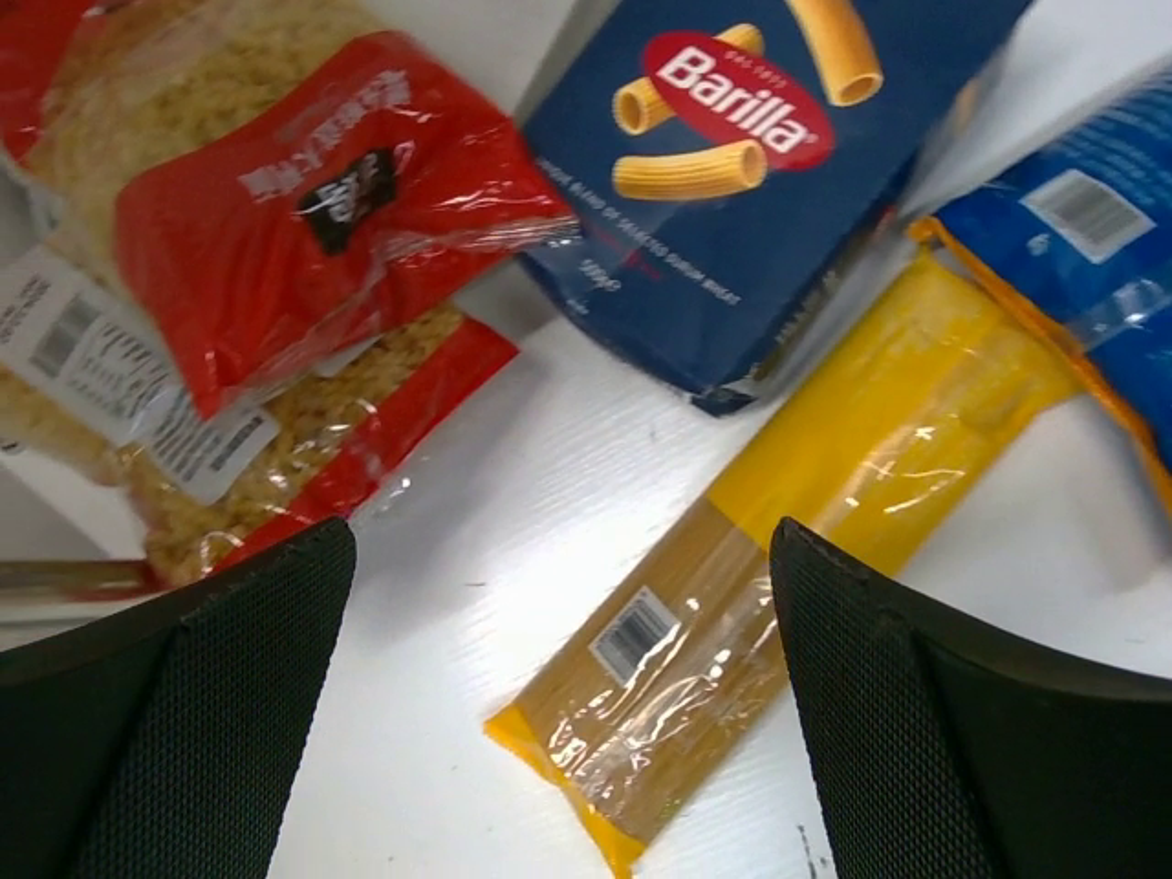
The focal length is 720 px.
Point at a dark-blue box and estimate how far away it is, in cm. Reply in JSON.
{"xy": [729, 145], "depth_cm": 28.3}
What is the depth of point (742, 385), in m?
0.289
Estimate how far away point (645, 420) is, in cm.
35.0
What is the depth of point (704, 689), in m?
0.299
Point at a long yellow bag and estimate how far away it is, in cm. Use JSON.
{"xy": [889, 434], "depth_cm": 28.9}
